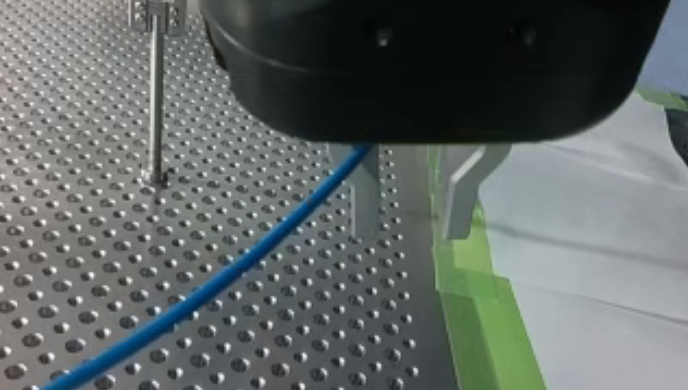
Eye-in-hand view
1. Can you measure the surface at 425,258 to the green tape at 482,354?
roughly 0.086 meters
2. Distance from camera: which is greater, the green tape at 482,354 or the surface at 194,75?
The more distant is the surface at 194,75.
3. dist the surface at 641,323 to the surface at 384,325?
0.178 meters
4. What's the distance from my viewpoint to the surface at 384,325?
It's roughly 0.377 meters from the lens.
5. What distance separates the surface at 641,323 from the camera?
Maybe 0.427 meters.
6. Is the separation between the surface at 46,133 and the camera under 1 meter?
yep
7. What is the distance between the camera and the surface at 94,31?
It's about 0.647 meters away.
